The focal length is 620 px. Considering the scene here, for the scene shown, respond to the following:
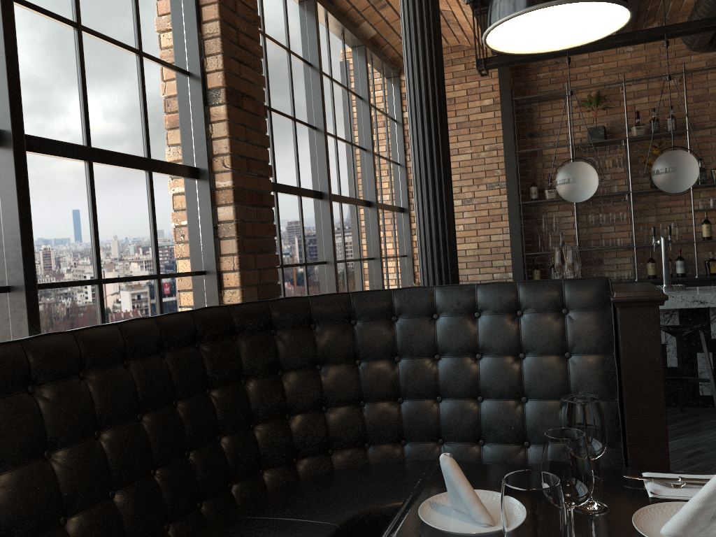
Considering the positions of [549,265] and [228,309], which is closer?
[228,309]

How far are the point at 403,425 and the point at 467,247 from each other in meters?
4.66

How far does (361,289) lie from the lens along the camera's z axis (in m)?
5.75

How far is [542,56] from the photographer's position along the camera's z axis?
17.3 feet

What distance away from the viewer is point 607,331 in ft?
7.94

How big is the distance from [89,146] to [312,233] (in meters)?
2.33

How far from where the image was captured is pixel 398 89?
7.22 metres

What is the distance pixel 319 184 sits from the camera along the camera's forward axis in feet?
16.3

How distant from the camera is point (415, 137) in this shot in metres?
3.12

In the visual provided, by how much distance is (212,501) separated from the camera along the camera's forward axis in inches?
83.9

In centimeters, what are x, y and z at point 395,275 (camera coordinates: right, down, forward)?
(41, 7, 683)

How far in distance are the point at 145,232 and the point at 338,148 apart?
2.78m

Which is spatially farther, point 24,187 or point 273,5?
point 273,5

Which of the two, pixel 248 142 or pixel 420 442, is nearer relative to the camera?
pixel 420 442

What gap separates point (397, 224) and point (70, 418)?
5580 millimetres

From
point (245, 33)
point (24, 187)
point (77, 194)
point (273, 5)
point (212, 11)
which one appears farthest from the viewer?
point (273, 5)

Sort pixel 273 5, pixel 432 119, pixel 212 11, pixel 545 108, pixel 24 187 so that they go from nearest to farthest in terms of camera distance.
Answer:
pixel 24 187 < pixel 432 119 < pixel 212 11 < pixel 273 5 < pixel 545 108

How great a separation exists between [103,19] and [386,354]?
6.36 feet

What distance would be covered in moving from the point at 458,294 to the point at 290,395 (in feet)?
2.69

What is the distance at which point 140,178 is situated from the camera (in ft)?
9.60

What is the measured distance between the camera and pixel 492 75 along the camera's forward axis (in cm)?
689

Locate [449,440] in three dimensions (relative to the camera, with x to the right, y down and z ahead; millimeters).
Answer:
(377, 710, 2563)

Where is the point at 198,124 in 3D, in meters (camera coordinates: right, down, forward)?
(-0.86, -0.77, 3.34)
